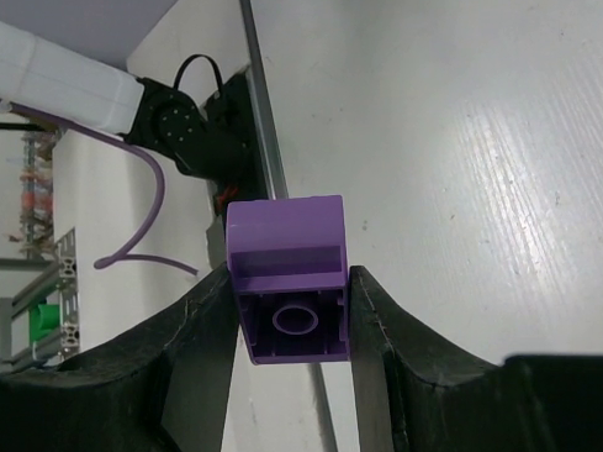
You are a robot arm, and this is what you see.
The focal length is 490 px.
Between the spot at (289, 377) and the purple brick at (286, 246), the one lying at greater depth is the spot at (289, 377).
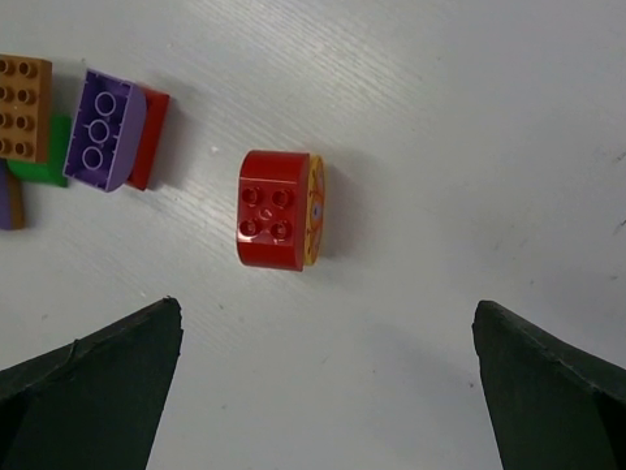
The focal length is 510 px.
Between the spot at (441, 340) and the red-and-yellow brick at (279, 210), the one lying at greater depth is the spot at (441, 340).
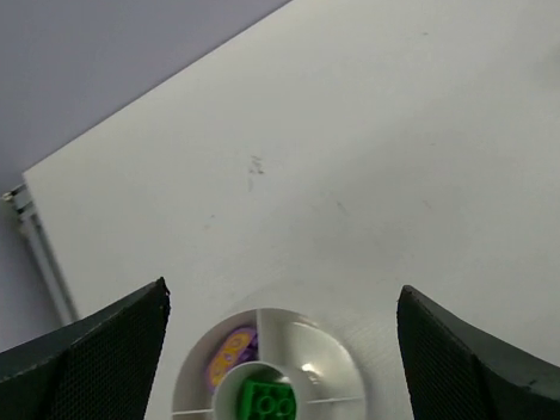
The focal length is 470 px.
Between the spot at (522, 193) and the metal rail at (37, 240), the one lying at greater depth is the metal rail at (37, 240).
